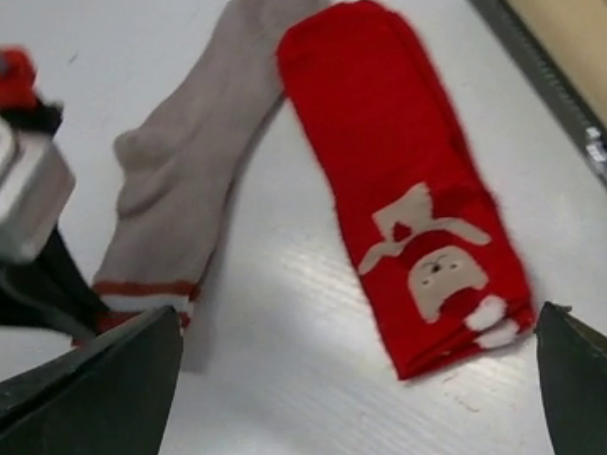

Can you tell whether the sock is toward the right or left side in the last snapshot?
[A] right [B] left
[A] right
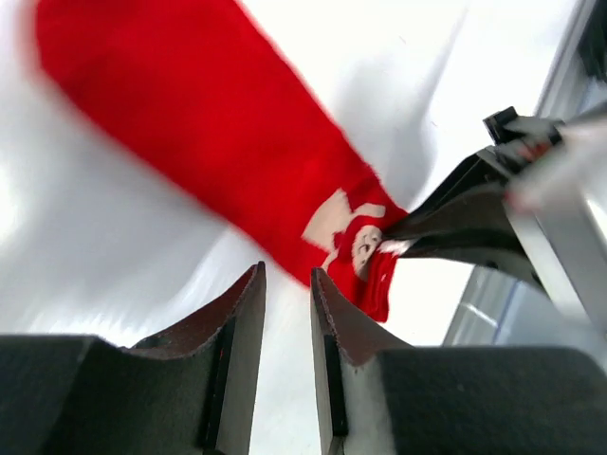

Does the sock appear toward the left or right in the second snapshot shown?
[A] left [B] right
[A] left
